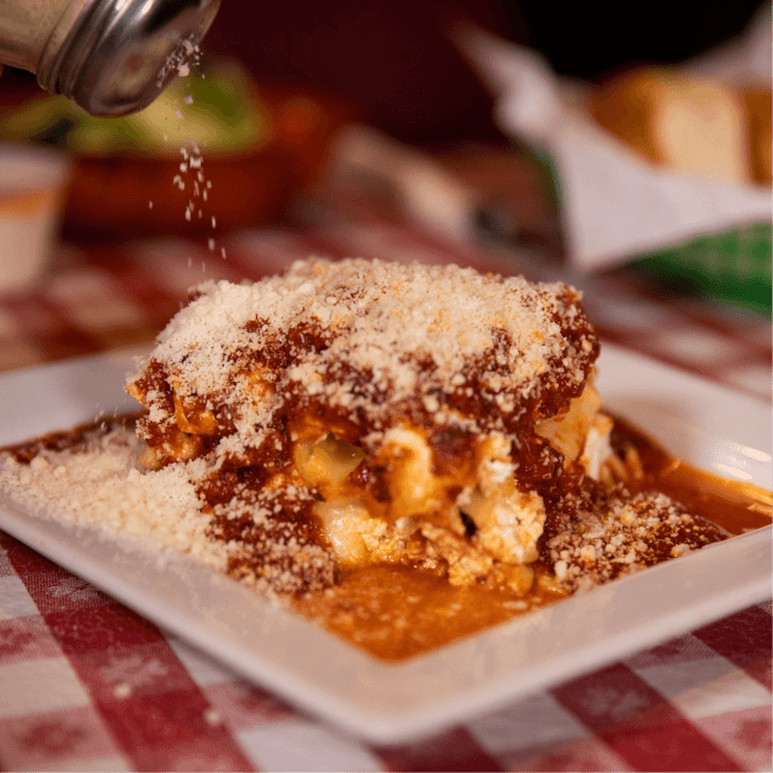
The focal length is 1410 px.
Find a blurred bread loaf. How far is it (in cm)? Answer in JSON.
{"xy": [689, 124], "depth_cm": 61.4}
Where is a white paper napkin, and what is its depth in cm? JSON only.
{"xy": [605, 163], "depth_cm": 60.3}
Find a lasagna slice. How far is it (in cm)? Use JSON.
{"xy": [379, 421], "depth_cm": 38.4}
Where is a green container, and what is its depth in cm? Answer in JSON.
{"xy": [700, 257], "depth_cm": 59.5}
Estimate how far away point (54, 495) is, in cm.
39.9
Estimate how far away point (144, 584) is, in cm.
36.5
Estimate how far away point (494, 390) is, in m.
0.391
